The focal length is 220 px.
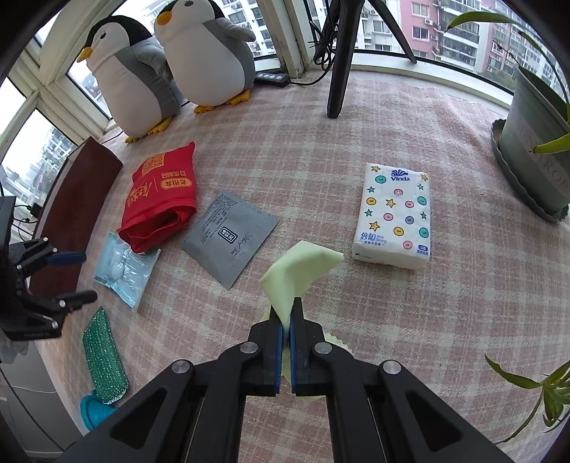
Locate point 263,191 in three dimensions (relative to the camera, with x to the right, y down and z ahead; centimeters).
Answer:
(-2.2, -5.4, 20.5)

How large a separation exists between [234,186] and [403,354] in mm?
215

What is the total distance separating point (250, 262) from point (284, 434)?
14.8 cm

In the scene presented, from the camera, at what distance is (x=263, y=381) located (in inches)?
2.50

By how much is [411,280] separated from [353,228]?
0.062 m

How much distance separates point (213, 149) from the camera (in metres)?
0.250

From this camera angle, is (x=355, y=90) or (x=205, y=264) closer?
(x=205, y=264)

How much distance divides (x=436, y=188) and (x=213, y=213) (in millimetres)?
213

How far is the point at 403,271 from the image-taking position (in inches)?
5.83

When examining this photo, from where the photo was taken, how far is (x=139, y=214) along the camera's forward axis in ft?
0.619

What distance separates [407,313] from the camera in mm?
137

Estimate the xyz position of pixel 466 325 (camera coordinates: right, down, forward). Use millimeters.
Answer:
(139, 60, 119)

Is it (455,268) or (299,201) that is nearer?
(455,268)

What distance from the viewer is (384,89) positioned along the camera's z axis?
0.220 meters

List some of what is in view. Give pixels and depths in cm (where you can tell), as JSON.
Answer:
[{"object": "folded red bag", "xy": [160, 199], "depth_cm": 19.2}, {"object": "tissue pack", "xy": [394, 217], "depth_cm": 13.5}, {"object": "sponge", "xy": [103, 360]}, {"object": "potted plant", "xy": [534, 157]}, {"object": "dark tripod leg", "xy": [342, 61]}, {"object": "pale green cloth", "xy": [303, 264], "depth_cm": 12.2}]

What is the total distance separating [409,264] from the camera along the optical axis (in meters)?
0.135

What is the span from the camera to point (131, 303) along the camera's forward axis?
19.7 centimetres

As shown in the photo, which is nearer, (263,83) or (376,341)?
(376,341)
